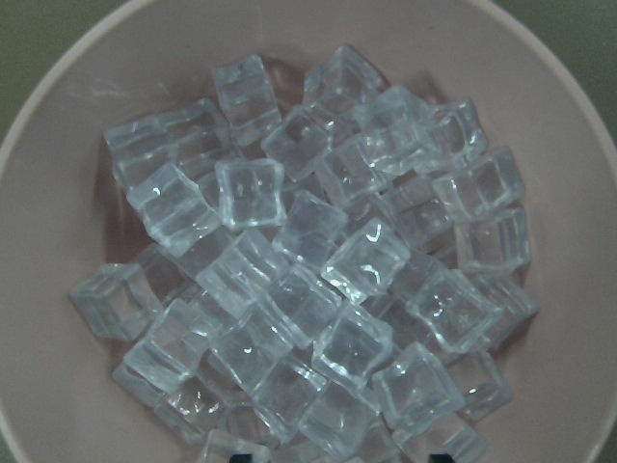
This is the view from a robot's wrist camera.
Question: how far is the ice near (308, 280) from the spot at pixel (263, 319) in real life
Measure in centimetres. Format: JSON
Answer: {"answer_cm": 2.2}

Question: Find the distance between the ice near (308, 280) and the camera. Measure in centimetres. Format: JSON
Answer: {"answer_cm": 16.2}

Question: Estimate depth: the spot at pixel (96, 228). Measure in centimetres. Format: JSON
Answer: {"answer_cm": 17.1}

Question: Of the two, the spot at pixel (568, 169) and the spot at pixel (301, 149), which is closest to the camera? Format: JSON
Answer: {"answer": "spot at pixel (568, 169)"}

